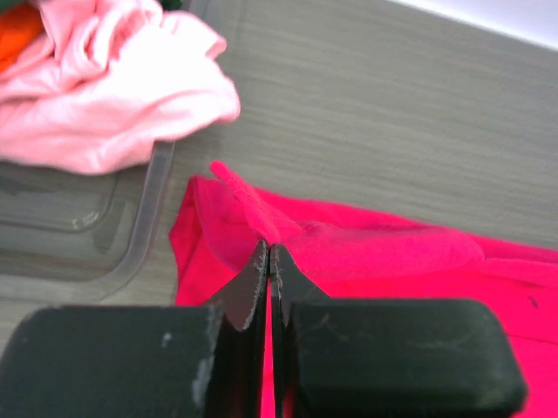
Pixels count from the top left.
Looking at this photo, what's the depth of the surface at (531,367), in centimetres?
The depth is 33.2 cm.
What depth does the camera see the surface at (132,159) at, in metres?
0.263 m or so.
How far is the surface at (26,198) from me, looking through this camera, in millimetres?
The camera is 289 mm from the surface at (26,198).
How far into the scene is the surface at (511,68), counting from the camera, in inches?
The depth is 18.5 in.
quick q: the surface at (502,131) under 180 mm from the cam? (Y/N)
N
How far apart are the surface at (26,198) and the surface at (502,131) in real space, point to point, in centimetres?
Just about 52.5 cm.
